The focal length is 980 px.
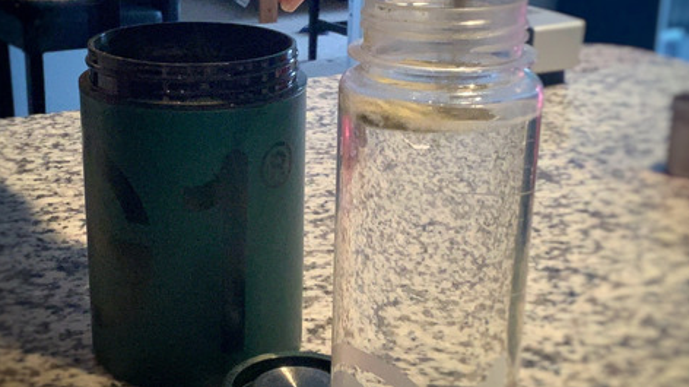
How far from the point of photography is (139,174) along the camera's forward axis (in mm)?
561

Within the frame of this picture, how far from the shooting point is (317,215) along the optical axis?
34.1 inches

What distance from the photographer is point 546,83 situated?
3.72 feet

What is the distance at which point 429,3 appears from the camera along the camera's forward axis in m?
0.50

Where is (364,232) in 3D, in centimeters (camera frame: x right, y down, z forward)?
(1, 2, 56)

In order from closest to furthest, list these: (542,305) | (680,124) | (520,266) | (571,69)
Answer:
(680,124) → (520,266) → (542,305) → (571,69)

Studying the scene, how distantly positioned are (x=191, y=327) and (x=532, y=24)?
23.2 inches

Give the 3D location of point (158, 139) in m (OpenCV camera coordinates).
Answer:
(-0.11, -0.03, 0.55)

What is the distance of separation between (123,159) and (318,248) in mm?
276

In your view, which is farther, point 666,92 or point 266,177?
point 266,177

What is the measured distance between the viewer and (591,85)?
0.74 meters

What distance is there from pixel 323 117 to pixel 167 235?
514 millimetres

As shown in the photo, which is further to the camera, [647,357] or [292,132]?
[292,132]

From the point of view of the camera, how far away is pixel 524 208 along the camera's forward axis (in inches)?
21.0

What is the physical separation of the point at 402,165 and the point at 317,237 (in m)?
0.27

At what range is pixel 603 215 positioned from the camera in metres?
0.50

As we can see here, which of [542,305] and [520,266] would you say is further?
[542,305]

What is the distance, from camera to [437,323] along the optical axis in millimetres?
573

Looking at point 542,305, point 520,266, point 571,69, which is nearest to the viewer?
point 520,266

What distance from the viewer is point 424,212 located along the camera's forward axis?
58cm

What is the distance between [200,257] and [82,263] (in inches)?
9.1

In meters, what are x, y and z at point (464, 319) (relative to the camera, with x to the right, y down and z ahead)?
(0.07, 0.07, 0.56)

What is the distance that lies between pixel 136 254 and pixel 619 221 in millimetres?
283
